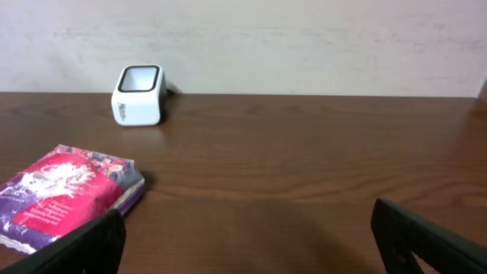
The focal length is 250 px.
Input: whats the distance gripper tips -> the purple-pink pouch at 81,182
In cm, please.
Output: 23.8 cm
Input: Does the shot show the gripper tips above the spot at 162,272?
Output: yes
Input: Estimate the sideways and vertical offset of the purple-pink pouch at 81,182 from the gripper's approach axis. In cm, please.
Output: 17.1 cm left, 8.2 cm down
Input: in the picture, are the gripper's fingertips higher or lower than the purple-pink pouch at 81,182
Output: lower
